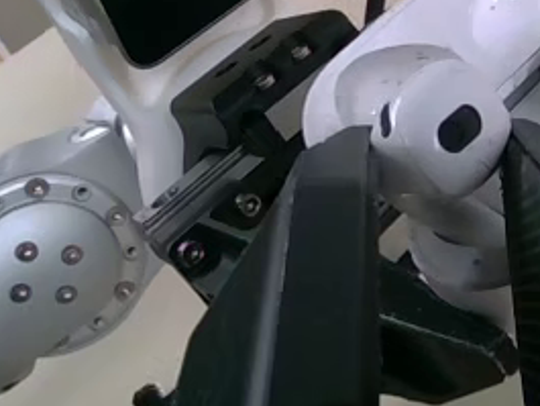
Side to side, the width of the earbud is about 1.7 centimetres.
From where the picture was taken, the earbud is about 9.8 centimetres away.
